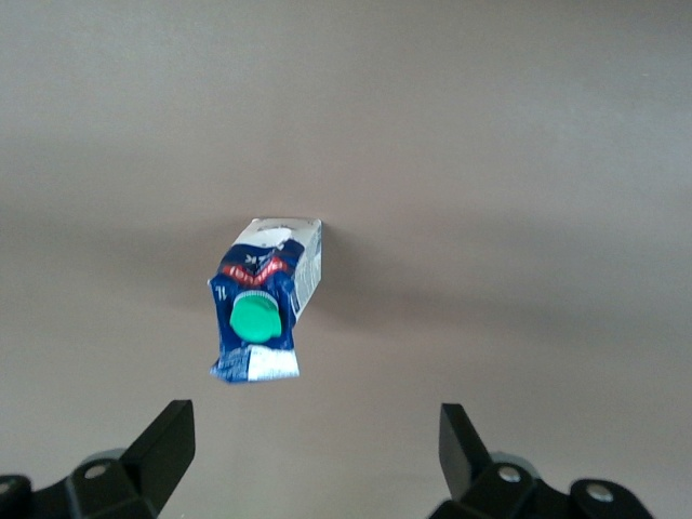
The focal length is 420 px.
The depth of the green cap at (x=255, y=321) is 27.6 cm.
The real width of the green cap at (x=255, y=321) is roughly 3.3 cm.
